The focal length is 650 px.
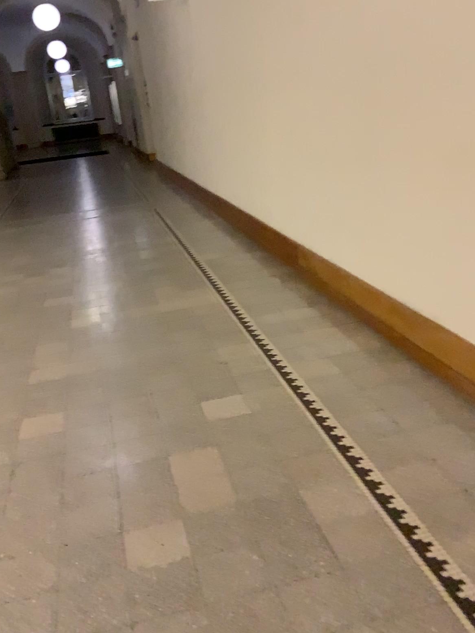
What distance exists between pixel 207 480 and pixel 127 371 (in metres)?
1.15

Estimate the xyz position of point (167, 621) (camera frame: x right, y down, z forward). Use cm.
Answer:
(-19, 81, 175)

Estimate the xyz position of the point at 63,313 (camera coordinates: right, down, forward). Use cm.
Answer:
(-118, -2, 437)

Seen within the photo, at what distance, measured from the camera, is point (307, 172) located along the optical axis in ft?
13.8

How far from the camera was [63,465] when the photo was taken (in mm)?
2543

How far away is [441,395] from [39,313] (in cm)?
278

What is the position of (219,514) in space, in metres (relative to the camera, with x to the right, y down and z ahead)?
(-0.06, 0.65, 2.16)

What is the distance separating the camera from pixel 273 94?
4571mm

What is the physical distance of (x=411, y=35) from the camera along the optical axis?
2669 millimetres

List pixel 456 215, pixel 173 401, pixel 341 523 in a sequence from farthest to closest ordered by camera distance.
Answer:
pixel 173 401 → pixel 456 215 → pixel 341 523

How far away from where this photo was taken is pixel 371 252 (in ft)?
11.5

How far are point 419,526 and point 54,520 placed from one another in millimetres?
1193

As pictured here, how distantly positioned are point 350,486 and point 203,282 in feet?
8.84

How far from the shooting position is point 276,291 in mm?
4400

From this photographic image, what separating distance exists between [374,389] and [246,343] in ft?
2.89

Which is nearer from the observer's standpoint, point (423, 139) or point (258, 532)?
point (258, 532)

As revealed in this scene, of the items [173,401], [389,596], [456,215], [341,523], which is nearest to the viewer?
[389,596]

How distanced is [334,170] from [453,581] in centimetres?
254

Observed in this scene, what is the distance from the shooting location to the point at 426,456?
234 centimetres

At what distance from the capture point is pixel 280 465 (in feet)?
7.85

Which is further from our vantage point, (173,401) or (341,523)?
(173,401)

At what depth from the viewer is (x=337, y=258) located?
4.01 meters
